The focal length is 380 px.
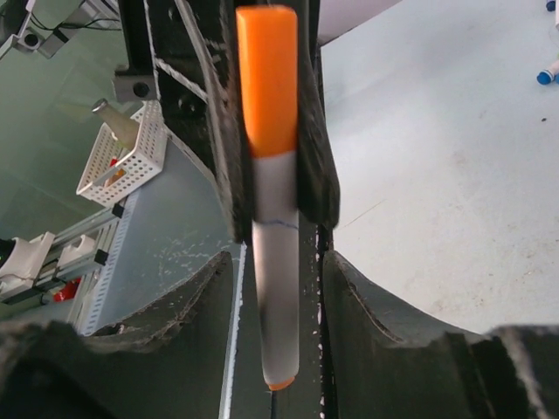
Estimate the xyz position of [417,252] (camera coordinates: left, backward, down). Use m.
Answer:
(-0.146, -0.400, 0.046)

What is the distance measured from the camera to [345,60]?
670mm

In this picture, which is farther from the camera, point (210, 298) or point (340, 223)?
point (340, 223)

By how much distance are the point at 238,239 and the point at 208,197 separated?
0.614 meters

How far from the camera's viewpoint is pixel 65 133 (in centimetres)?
144.3

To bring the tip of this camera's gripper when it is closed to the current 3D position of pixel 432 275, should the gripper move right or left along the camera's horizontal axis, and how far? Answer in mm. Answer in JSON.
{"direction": "right", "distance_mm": 155}

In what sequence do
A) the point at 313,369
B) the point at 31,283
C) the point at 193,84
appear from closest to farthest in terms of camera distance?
the point at 193,84
the point at 313,369
the point at 31,283

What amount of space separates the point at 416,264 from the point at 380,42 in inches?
16.56

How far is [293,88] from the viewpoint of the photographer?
0.082 meters

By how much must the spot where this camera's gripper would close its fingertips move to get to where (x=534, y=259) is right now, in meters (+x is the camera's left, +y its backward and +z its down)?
(-0.226, -0.181, 0.026)

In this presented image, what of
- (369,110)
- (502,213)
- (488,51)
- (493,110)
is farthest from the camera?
(369,110)

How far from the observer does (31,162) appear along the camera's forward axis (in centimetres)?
149.0

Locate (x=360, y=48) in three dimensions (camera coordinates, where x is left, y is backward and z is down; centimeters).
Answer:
(-14.2, -66.2, -28.5)

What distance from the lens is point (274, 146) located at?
0.084 m

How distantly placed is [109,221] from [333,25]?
66.2 centimetres

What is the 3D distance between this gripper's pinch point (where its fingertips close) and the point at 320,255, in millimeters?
333

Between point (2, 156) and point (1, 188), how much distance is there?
165mm

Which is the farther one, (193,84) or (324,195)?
(193,84)

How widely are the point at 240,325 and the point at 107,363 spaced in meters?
0.456

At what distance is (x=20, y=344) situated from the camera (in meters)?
0.034

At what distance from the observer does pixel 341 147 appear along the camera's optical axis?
0.556 m

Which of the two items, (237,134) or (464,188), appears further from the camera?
(464,188)

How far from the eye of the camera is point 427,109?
1.625ft

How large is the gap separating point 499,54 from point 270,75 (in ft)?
1.676

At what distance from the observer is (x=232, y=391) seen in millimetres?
434

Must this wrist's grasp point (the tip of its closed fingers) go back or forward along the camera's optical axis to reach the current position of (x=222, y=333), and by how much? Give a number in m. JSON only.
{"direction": "back", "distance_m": 0.040}

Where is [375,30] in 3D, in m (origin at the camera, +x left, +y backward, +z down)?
(-0.169, -0.663, -0.317)
